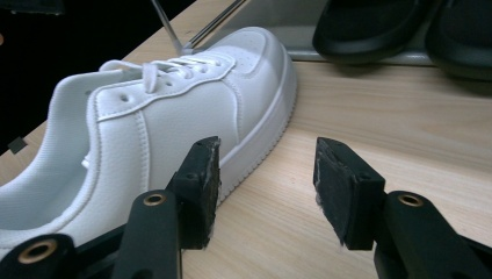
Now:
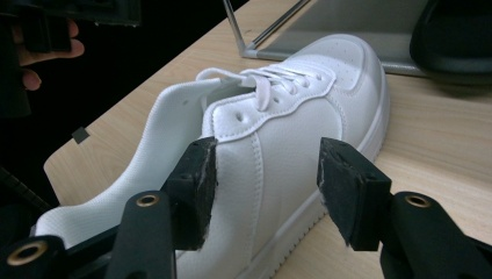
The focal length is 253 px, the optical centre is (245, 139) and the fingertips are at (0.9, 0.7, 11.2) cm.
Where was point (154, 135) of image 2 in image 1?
[58, 125]
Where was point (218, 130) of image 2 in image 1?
[101, 110]
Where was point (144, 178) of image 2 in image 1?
[53, 167]
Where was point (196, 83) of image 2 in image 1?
[96, 73]
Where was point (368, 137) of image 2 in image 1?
[268, 115]
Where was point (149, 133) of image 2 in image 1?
[52, 122]
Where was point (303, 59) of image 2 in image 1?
[212, 50]
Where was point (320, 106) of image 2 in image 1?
[216, 88]
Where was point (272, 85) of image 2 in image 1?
[167, 71]
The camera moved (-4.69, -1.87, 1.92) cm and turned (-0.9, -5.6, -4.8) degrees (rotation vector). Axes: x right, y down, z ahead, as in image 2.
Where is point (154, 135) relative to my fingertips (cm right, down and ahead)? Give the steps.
Match in image 1: (58, 125)
Lens distortion: small
With the camera's turn undone = (58, 125) rotated by (0.9, 5.6, 4.8) degrees = (95, 108)
Parallax in x = 95 - 154 = -59 px
Pixels from centre = 95 - 245 = -150 px
Depth = (focal length * move right - pixels from centre * move ahead) / parallax = (253 * (-4.69) - (-150) * 1.92) / (-59) = (-1186.57 - (-288)) / (-59) = -898.57 / (-59) = 15.2 cm
Right of the camera = (x - centre x) * depth / focal length = (154 - 245) * 15.2 / 253 = -5.5 cm
Down from the camera = (y - centre y) * depth / focal length = (135 - 139) * 15.2 / 253 = -0.2 cm
Offset = (right, down, depth) - fingertips = (-5.5, -0.2, 15.2) - (0.9, 0.7, 11.2) = (-6.4, -0.9, 4.0) cm
Between the fingers? no
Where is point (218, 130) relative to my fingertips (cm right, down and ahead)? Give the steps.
Match in image 1: (101, 110)
Lens distortion: small
With the camera's turn undone = (101, 110) rotated by (0.9, 5.6, 4.8) degrees = (135, 97)
Parallax in x = 135 - 218 = -83 px
Pixels from centre = 135 - 245 = -110 px
Depth = (focal length * move right - pixels from centre * move ahead) / parallax = (253 * (-4.69) - (-110) * 1.92) / (-83) = (-1186.57 - (-211.2)) / (-83) = -975.37 / (-83) = 11.8 cm
Right of the camera = (x - centre x) * depth / focal length = (218 - 245) * 11.8 / 253 = -1.3 cm
Down from the camera = (y - centre y) * depth / focal length = (130 - 139) * 11.8 / 253 = -0.4 cm
Offset = (right, down, depth) - fingertips = (-1.3, -0.4, 11.8) - (0.9, 0.7, 11.2) = (-2.2, -1.1, 0.6) cm
Between the fingers? maybe
